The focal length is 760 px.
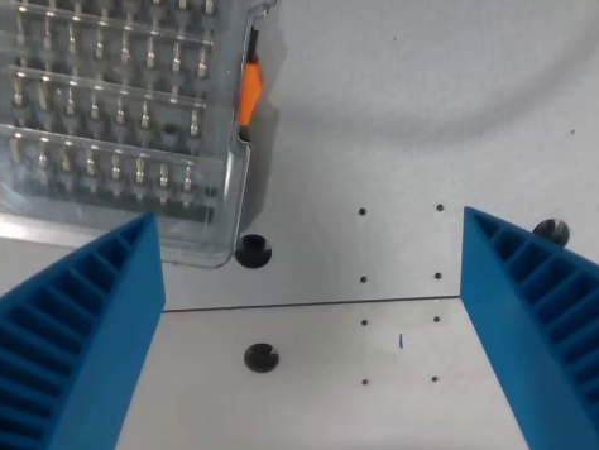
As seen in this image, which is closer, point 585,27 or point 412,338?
point 585,27

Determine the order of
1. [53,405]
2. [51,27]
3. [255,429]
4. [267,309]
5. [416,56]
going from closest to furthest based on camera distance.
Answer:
[53,405]
[51,27]
[416,56]
[267,309]
[255,429]

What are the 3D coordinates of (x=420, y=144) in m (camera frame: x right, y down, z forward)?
(0.054, -0.036, 0.340)

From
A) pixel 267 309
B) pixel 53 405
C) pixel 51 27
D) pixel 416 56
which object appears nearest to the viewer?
pixel 53 405

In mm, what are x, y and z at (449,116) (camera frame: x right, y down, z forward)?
(66, -48, 334)

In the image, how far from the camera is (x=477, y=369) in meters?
0.392

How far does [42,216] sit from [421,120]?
170 mm

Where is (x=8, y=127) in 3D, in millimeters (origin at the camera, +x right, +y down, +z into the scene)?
(-119, -40, 318)

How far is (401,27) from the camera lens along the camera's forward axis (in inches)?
12.51

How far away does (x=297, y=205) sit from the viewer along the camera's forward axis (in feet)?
1.157

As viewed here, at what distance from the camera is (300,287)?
1.219 feet

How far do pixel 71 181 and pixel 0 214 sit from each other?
3.5 centimetres

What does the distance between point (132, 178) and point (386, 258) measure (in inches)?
4.87

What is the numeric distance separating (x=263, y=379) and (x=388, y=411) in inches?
2.70

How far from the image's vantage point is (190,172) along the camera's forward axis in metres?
0.328

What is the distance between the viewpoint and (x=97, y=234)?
341 mm

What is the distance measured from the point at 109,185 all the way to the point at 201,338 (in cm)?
9.7

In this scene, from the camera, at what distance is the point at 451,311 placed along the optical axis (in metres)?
0.377

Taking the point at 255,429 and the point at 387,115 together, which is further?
the point at 255,429

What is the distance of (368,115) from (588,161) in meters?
0.102

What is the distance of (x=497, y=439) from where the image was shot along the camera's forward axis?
0.411 m

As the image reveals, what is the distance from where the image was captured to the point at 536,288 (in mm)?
125

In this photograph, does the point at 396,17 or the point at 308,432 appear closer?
the point at 396,17
